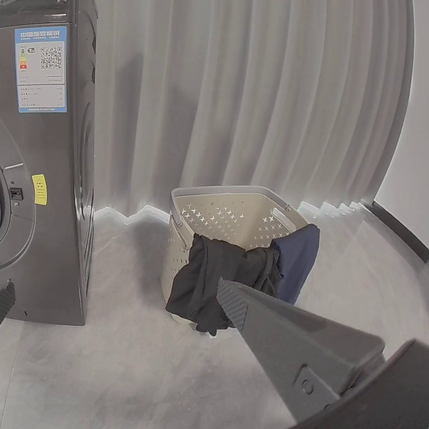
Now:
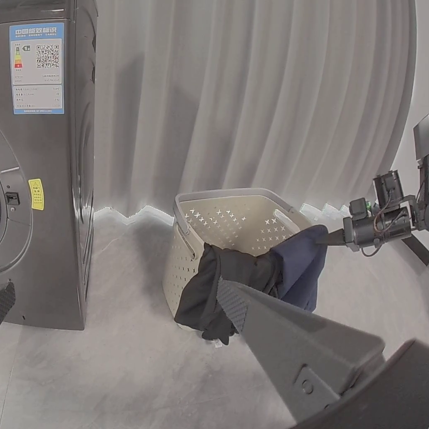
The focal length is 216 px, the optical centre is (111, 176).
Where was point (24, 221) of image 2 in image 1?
[27, 216]
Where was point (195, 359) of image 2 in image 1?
[194, 354]
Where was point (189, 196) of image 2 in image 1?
[185, 191]
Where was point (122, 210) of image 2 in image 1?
[122, 210]
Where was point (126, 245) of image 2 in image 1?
[126, 243]
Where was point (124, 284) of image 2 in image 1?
[124, 281]
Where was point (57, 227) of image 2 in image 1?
[59, 222]
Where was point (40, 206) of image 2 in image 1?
[43, 201]
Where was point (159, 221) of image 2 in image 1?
[159, 220]
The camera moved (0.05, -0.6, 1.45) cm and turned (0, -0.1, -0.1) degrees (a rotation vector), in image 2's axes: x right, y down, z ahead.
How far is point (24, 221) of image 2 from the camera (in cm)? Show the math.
In image 1: (27, 216)
Lens distortion: too large to triangulate
Depth ~ 34.8 cm
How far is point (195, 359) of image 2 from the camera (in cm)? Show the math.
In image 1: (194, 354)
Lens distortion: too large to triangulate
Depth ~ 46.4 cm
